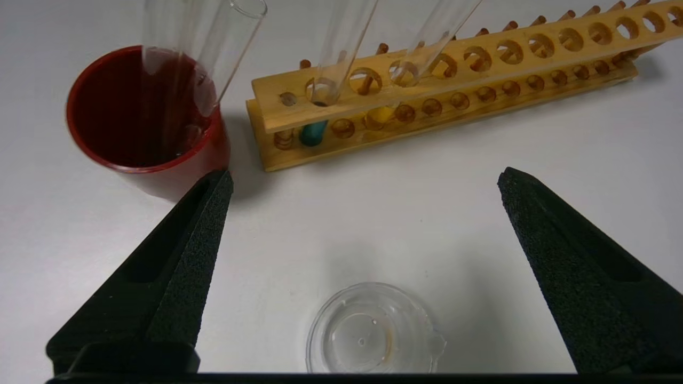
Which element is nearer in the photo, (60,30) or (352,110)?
(352,110)

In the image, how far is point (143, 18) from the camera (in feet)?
1.03

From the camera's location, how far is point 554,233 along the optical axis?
0.09 metres

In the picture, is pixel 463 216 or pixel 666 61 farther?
pixel 666 61

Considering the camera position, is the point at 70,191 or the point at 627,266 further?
the point at 70,191

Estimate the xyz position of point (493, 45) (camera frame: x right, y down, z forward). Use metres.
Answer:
(0.114, -0.106, 0.252)

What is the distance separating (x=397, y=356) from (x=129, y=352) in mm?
243

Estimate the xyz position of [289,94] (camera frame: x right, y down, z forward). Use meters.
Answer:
(-0.031, -0.060, 0.216)

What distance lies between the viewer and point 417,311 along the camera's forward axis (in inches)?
10.93

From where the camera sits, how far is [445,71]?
246 mm

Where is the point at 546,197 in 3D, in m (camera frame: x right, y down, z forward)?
(0.060, 0.002, 0.098)

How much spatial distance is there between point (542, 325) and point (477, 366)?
70 mm

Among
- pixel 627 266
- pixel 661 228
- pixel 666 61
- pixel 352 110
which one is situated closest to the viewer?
pixel 627 266

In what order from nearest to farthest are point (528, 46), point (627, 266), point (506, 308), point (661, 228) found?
point (627, 266) → point (528, 46) → point (506, 308) → point (661, 228)

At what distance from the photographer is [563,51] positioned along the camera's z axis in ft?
0.87

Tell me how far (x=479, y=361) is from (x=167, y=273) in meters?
0.28

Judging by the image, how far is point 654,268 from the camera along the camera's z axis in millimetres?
323

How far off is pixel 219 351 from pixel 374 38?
312 millimetres

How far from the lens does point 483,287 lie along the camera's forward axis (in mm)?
292

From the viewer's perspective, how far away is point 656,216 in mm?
340

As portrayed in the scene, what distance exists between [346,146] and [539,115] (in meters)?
0.21

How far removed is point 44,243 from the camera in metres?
0.25

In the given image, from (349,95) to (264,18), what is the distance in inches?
6.76
